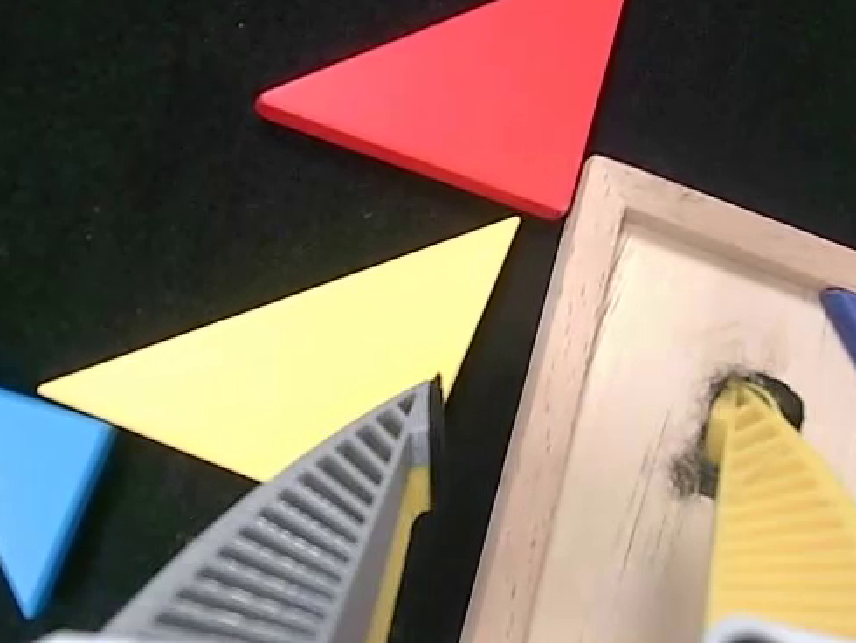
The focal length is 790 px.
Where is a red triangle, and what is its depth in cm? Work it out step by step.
Location: (476, 102)
Opposite edges: (443, 22), (515, 206)
Size in the image = sqrt((515 - 443)^2 + (206 - 22)^2) = 198 px
Actual size ≈ 4.1 cm
Depth = focal length * actual size / size in the image = 790 * 4.1 / 198 = 16.4 cm
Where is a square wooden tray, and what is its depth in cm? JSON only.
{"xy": [678, 285], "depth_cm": 17.4}
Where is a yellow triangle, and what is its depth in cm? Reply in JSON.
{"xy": [247, 390], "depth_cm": 14.6}
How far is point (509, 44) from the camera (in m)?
0.169
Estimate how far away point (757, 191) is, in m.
0.184
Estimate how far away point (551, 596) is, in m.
0.157
